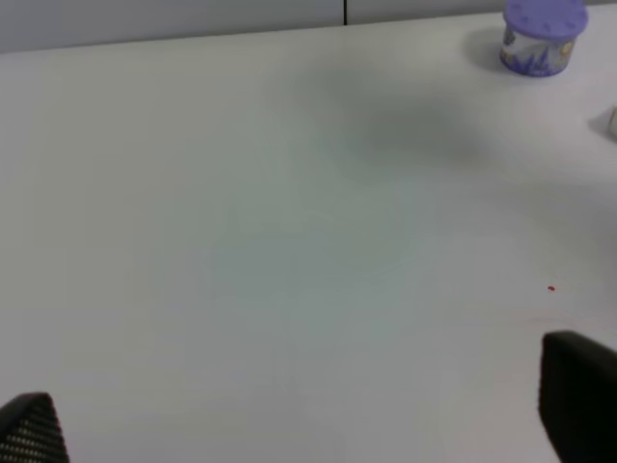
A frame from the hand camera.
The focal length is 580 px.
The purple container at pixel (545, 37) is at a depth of 540 mm.
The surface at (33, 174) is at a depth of 489 mm.
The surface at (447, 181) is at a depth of 477 mm.
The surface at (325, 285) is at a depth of 410 mm.
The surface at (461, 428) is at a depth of 343 mm.
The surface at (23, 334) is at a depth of 387 mm.
